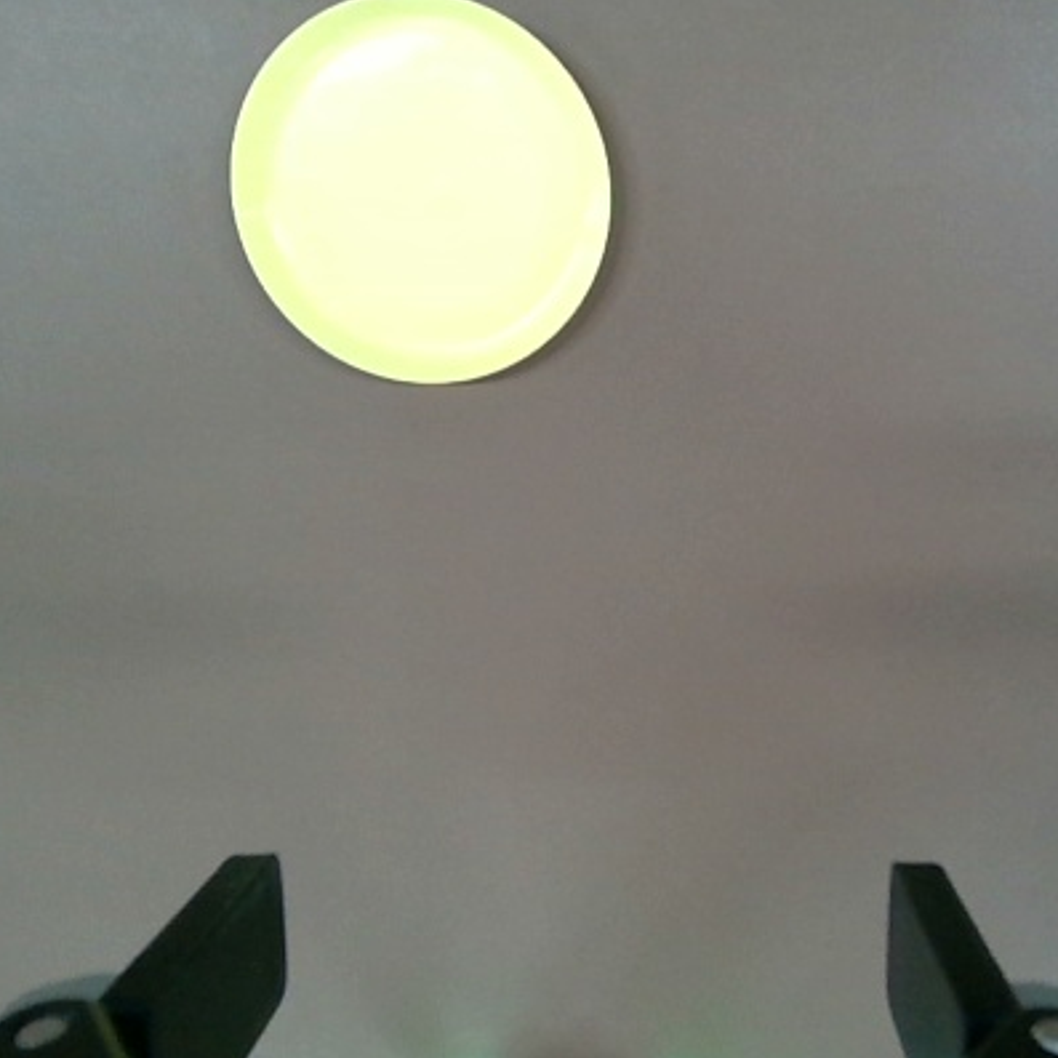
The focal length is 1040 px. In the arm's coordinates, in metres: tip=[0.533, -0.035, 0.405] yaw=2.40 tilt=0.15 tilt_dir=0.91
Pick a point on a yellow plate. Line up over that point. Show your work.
Yellow plate: at (419, 150)
Spot straight below the gripper: (627, 425)
Gap right in the picture ≈ -0.100 m
Gap up in the picture ≈ 0.140 m
Picture right, in the arm's axes = (cos(yaw), sin(yaw)) = (cos(2.40), sin(2.40)) = (-0.737, 0.675)
Picture up, in the arm's axes = (-sin(yaw), cos(yaw)) = (-0.675, -0.737)
Move = gap right × picture right + gap up × picture up = -0.100 × (-0.737, 0.675) + 0.140 × (-0.675, -0.737) = (-0.021, -0.171) m
Goal = tip + move = (0.533, -0.035) + (-0.021, -0.171) = (0.512, -0.206) m
Distance to move = √((-0.021)² + (-0.171)²) = 0.172 m
Lined up before the move (within 0.02 m)? 0.172 ≥ 0.02, so no
